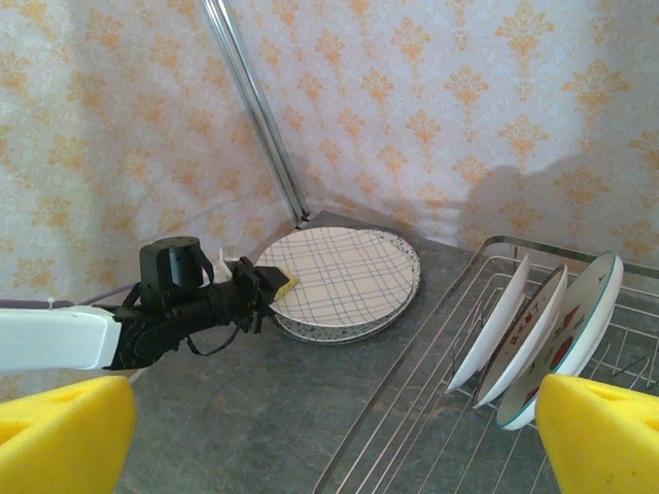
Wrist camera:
<question>From the wrist camera view, is the dish rack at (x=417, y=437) on the gripper's left side?</question>
<answer>no</answer>
<question>Ignoring left-right and up-down, how far ahead of the fingers along the gripper's pointing direction is the dish rack? Give it in mm.</question>
<answer>around 258 millimetres</answer>
<question>Before grasping, in my camera's picture, do I need to go up or down to point straight at the dish rack?</question>
<answer>down</answer>
